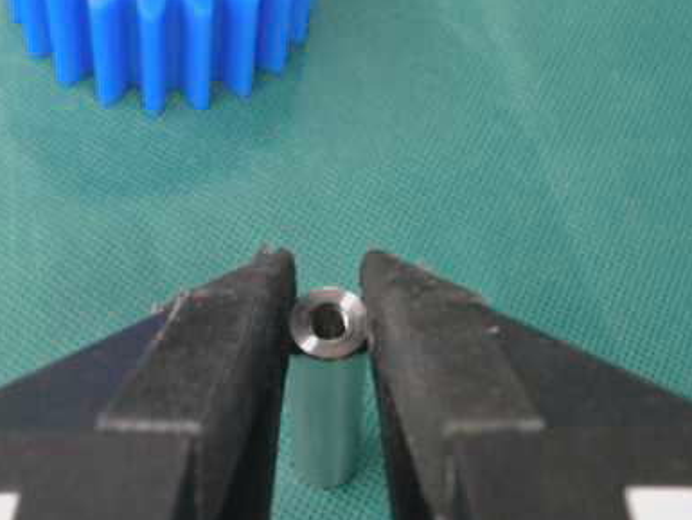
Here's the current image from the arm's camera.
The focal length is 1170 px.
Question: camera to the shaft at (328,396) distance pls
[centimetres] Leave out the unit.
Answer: 15.6

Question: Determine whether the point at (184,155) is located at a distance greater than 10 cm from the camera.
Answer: Yes

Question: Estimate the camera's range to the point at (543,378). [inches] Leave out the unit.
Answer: 4.0

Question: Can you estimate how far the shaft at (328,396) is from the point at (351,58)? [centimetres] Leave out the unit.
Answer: 11.3

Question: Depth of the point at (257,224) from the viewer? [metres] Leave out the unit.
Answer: 0.227

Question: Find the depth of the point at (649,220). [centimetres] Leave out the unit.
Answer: 23.9

